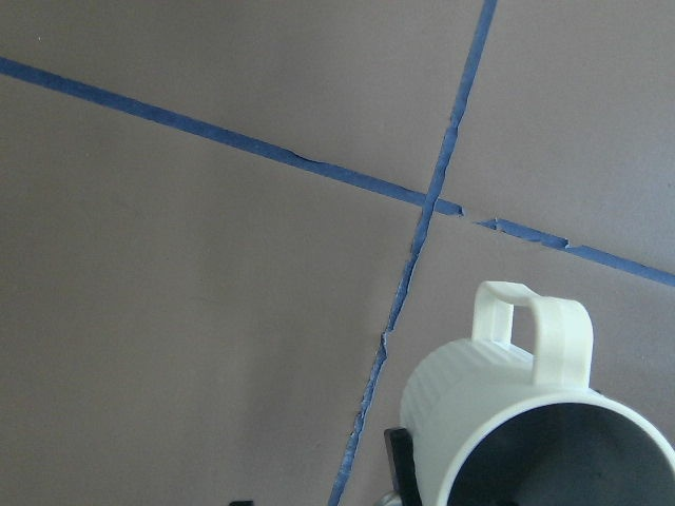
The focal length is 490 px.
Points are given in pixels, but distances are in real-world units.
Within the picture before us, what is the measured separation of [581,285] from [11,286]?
42.8cm

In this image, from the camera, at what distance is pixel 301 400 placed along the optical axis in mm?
373

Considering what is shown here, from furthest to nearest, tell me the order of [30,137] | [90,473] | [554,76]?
[554,76]
[90,473]
[30,137]

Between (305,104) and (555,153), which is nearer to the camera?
(305,104)

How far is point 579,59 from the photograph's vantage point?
0.380m

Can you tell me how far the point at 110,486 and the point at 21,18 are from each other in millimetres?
321

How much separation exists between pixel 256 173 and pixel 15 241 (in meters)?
0.164

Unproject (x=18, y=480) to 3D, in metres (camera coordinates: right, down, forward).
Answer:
(-0.223, 0.157, 0.340)

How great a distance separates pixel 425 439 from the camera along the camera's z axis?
0.166 metres

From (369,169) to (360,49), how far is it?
0.084 metres

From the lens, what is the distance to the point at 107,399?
1.131 feet

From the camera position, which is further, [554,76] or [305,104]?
[554,76]

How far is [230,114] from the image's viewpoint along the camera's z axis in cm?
33.5

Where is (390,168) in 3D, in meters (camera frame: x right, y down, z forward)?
(0.039, -0.065, 0.362)

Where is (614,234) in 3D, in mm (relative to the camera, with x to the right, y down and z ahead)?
(230, -18, 408)

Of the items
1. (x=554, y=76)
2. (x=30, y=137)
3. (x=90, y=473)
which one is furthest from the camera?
(x=554, y=76)

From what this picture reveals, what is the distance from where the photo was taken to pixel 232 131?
0.337 metres

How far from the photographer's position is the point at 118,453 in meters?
0.352

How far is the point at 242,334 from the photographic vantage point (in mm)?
358

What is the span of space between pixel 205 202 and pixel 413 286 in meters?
0.167

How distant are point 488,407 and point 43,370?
31.3 centimetres

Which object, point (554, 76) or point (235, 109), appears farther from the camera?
point (554, 76)

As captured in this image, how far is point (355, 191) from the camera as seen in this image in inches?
14.15
